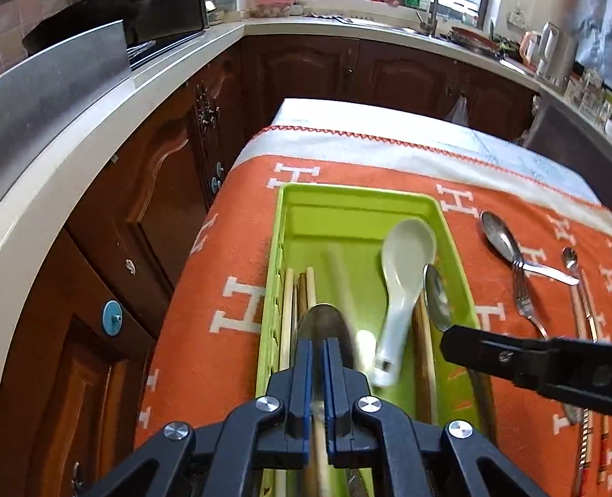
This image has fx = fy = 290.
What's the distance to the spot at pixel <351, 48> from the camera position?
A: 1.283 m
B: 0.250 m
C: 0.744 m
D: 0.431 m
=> C
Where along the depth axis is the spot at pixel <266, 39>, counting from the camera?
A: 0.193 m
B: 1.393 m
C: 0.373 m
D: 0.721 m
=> D
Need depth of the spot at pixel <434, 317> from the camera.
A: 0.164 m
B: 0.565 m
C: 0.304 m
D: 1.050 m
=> A
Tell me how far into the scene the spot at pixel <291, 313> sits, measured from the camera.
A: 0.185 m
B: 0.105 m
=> A
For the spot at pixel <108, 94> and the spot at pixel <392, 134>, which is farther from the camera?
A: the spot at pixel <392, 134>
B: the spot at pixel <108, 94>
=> A
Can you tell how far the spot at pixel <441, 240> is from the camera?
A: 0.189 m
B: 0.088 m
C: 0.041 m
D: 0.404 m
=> A
